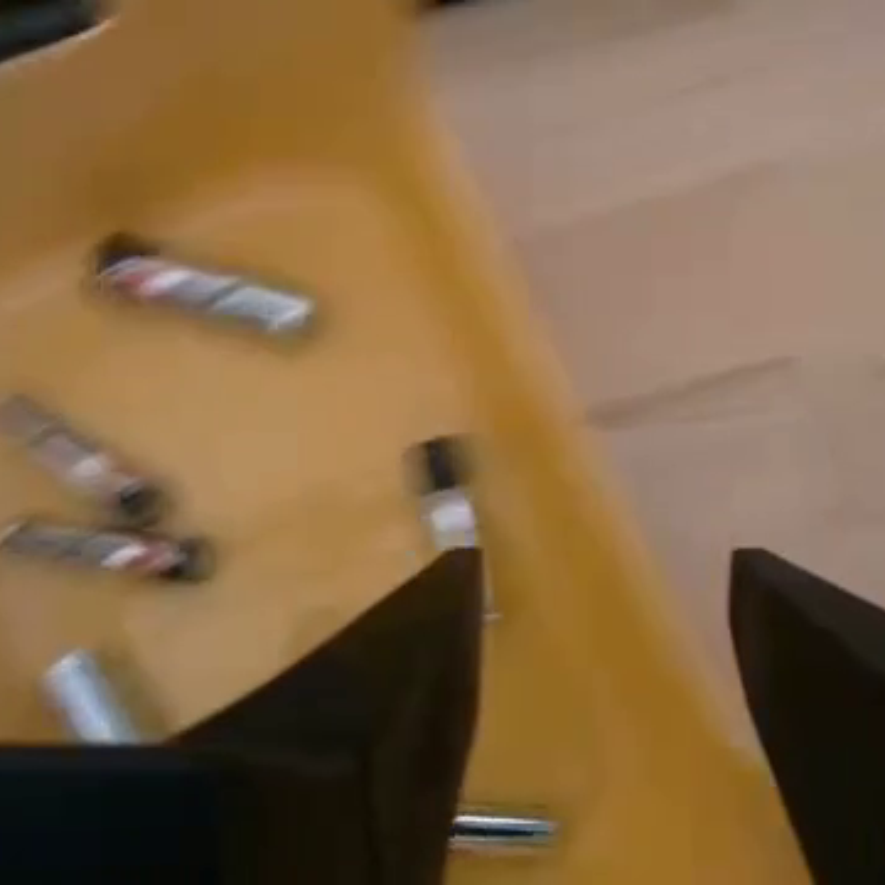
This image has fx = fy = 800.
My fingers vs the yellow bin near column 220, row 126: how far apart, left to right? Left by 7.8 centimeters.
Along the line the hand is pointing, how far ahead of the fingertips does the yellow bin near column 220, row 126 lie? 8.3 centimeters.
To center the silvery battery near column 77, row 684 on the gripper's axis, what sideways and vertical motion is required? Left by 11.0 centimeters and down by 5.0 centimeters.
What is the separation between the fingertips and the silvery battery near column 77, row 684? 12.9 centimeters.
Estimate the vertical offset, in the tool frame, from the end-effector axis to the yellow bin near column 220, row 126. Up by 6.3 centimeters.
